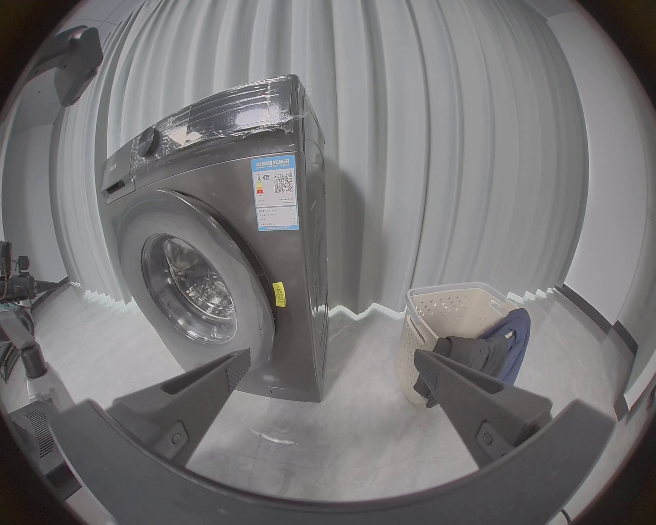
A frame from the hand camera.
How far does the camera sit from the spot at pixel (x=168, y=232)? The depth is 27.1cm.
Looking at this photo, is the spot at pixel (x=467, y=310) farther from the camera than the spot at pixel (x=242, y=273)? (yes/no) Yes.
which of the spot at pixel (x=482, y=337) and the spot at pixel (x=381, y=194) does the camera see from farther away The spot at pixel (x=381, y=194) is the more distant one.
